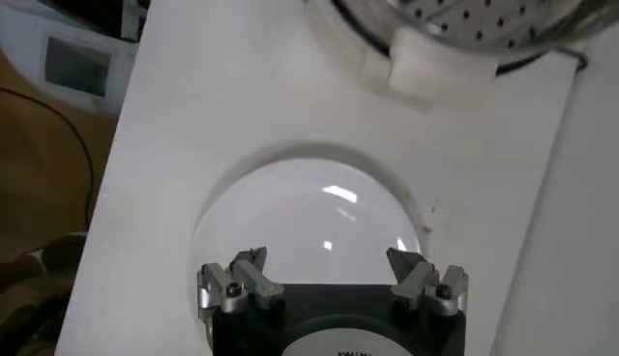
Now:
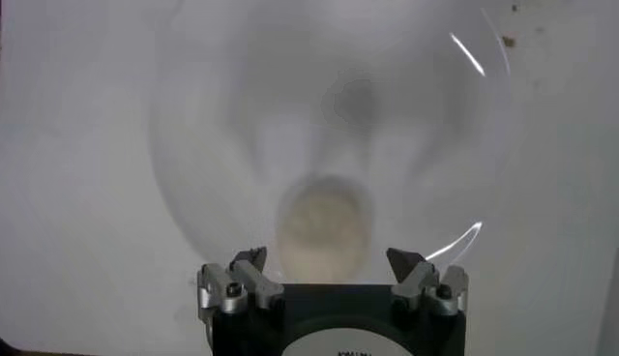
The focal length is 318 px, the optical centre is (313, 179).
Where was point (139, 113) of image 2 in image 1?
[181, 242]
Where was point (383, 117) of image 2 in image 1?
[340, 267]
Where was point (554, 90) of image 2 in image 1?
[453, 263]
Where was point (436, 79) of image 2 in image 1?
[377, 248]
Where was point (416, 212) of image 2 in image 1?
hidden
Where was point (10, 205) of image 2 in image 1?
[81, 291]
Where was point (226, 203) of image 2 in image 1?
hidden
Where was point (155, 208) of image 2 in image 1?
[179, 306]
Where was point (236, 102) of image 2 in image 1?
[246, 246]
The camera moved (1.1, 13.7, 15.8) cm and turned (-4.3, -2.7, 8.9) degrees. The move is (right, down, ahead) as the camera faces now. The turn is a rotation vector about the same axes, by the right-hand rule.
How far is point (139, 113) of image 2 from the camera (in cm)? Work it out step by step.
Same point in image 1: (181, 242)
Lens distortion: small
Without the rotation = (181, 242) rotated by (4.3, 2.7, -8.9) degrees = (209, 235)
Disparity in y = 235 - 113 = 122 px
Pixels from centre = 235 - 179 = 56 px
Depth = (focal length * move down - pixels from centre * move ahead) / disparity = (318 * 13.7 - 56 * 15.8) / 122 = (4356.6 - 884.8) / 122 = 3471.8 / 122 = 28.5 cm
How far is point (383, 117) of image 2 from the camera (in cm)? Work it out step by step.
Same point in image 1: (340, 267)
Lens distortion: small
Without the rotation = (340, 267) rotated by (4.3, 2.7, -8.9) degrees = (366, 236)
Disparity in y = 236 - 117 = 119 px
Pixels from centre = 236 - 179 = 57 px
Depth = (focal length * move down - pixels from centre * move ahead) / disparity = (318 * 13.7 - 57 * 15.8) / 119 = (4356.6 - 900.6) / 119 = 3456 / 119 = 29.0 cm
